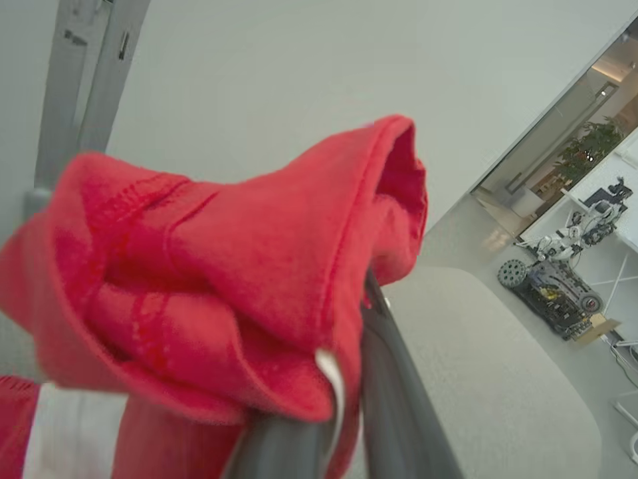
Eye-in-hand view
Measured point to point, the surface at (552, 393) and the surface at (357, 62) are sixty-nine centimetres apart.
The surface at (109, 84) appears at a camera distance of forty-two centimetres.
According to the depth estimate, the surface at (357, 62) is fifty-three centimetres from the camera.
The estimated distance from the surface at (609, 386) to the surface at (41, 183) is two hundred eighty-six centimetres.
